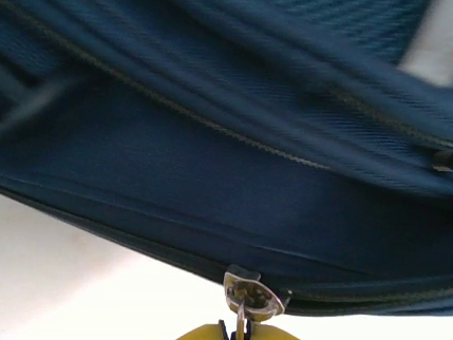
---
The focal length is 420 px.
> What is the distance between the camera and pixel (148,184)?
96 mm from the camera.
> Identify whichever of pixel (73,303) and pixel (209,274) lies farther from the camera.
Farther: pixel (73,303)
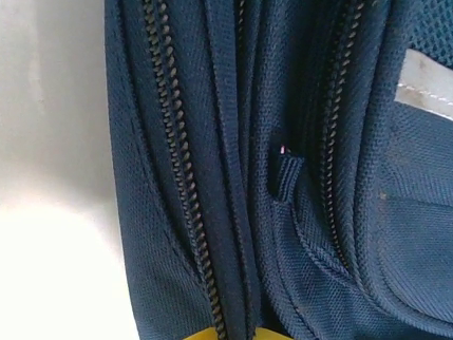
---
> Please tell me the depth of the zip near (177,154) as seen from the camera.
Maybe 75 mm.
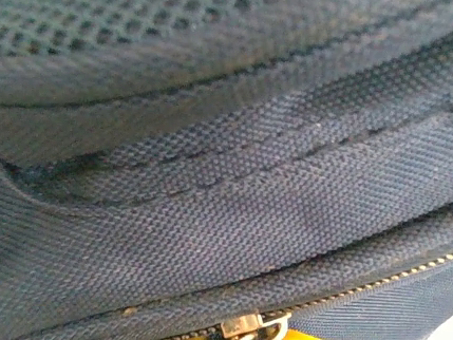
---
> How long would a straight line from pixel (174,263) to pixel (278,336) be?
roughly 29 mm
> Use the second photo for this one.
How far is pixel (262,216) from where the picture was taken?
Maybe 99 mm.
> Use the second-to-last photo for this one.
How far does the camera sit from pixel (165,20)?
About 70 mm from the camera.
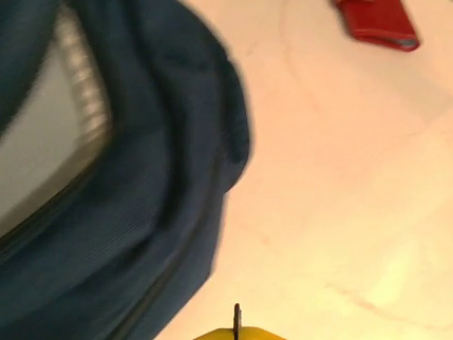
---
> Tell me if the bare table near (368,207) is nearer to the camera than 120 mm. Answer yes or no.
no
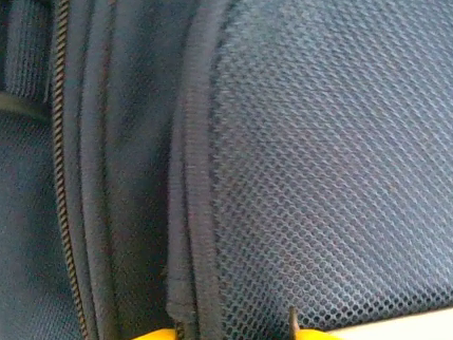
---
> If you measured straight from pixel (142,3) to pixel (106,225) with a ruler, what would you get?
Around 53 mm.
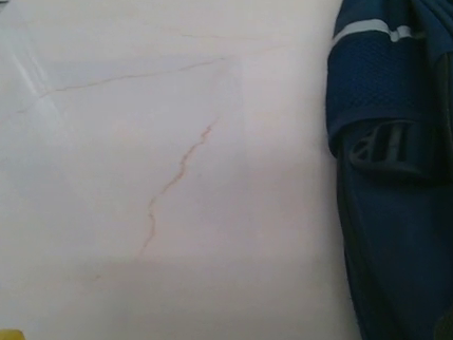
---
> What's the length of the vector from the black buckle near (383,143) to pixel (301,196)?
They're about 49 mm apart.
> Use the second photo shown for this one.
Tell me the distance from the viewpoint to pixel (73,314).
Estimated at 132 mm.
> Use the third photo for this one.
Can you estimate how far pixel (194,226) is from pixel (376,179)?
The distance is about 29 mm.
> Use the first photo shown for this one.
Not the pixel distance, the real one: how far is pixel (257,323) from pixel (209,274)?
Best guess: 16 mm.
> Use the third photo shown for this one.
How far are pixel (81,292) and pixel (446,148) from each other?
Best guess: 63 mm.
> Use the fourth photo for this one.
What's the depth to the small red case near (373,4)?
Somewhere near 413 mm.
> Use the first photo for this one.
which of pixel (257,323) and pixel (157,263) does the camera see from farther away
Pixel (157,263) sits farther back.
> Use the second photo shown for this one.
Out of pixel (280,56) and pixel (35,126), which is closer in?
Looks like pixel (280,56).
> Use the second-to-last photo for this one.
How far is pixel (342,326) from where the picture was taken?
101 mm, roughly.
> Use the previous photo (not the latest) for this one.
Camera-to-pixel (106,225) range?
100 mm or so.
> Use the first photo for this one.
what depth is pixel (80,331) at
Roughly 143 mm.
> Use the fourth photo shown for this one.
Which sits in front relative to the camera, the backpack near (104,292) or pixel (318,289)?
The closer one is the backpack near (104,292).
